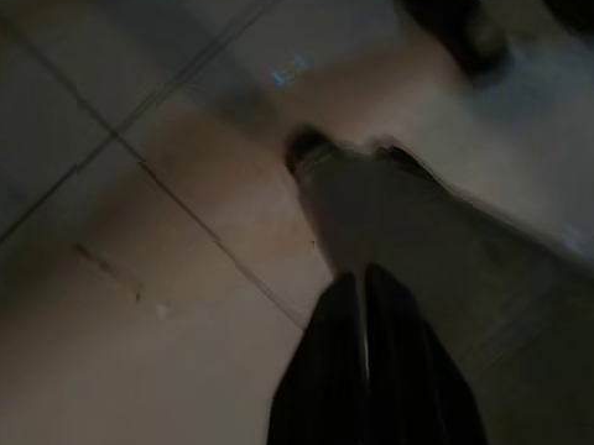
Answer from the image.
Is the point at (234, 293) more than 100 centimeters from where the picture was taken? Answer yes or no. No
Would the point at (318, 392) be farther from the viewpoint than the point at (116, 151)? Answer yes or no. No
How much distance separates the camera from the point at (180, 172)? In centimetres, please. Close to 64.8 centimeters.
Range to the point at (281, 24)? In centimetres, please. Approximately 60.7 centimeters.
